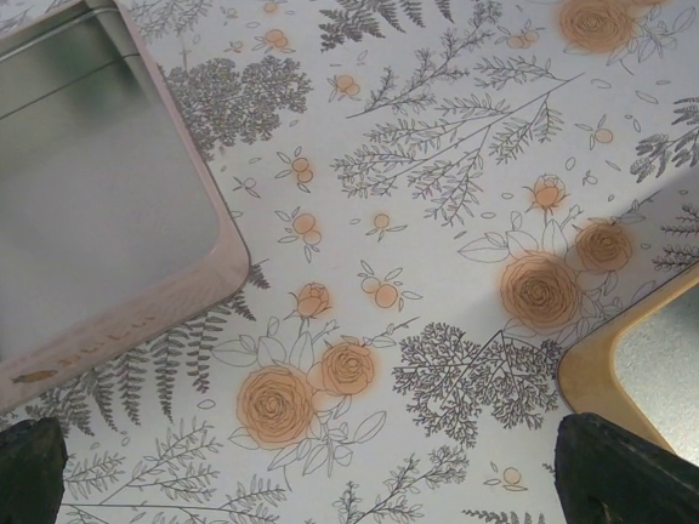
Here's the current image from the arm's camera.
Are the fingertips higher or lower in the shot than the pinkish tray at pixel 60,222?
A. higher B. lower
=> B
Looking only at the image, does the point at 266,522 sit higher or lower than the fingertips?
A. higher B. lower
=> B
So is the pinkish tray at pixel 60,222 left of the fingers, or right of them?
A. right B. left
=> B
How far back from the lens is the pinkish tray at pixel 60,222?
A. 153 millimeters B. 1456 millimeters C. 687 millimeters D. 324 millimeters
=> D
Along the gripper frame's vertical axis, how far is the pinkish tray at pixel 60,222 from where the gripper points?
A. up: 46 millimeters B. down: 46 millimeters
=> B
